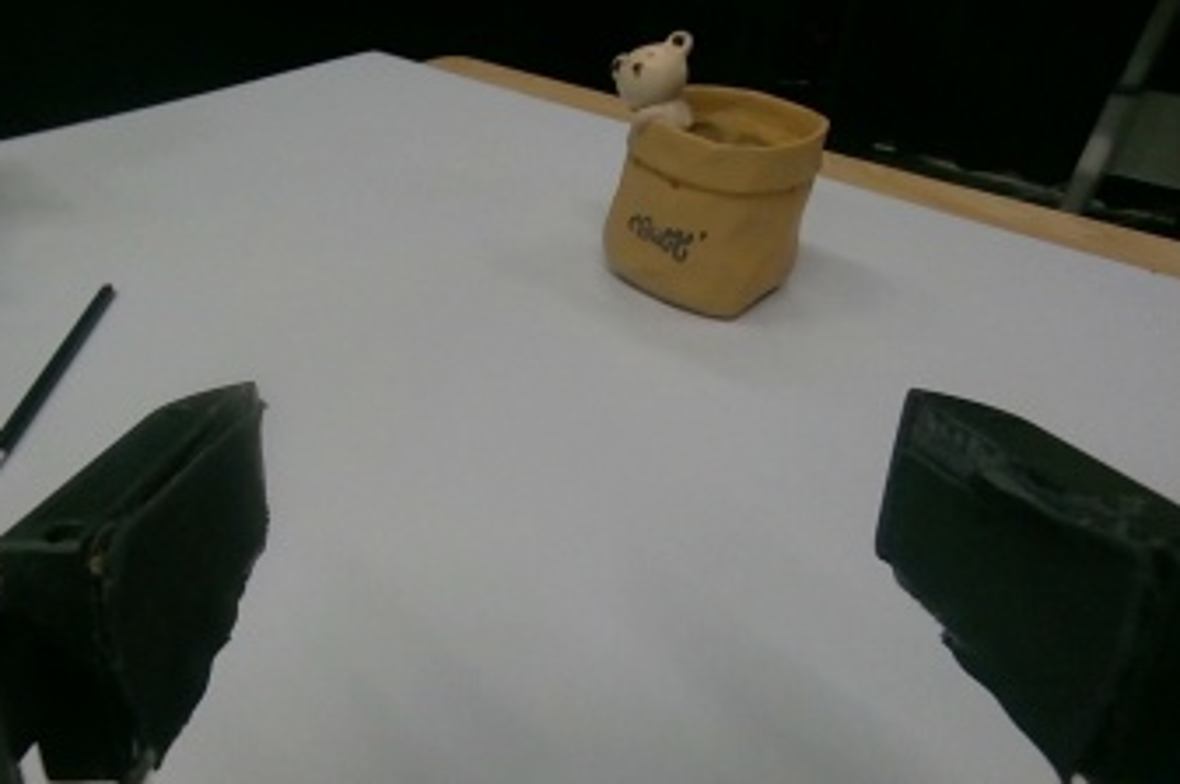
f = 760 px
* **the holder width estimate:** 8 cm
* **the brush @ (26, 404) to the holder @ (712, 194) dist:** 27 cm
